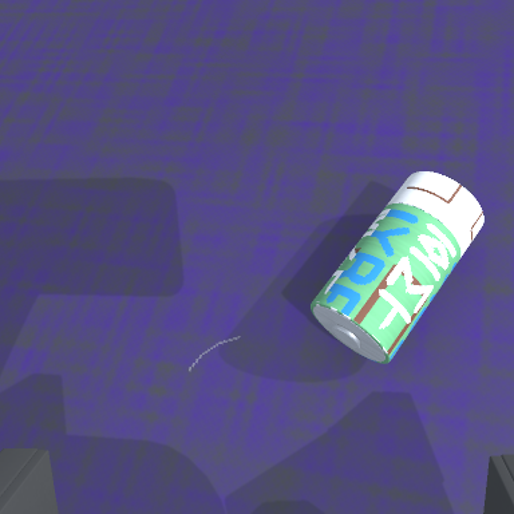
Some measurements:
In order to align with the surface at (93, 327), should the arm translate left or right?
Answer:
Left.
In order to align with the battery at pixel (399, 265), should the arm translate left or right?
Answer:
Right.
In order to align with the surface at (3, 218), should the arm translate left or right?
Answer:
Left.
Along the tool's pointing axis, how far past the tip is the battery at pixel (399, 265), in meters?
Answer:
0.044 meters.
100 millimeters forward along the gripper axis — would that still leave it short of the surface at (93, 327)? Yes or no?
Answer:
No.
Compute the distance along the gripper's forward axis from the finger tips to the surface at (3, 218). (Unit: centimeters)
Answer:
10.7 centimeters.
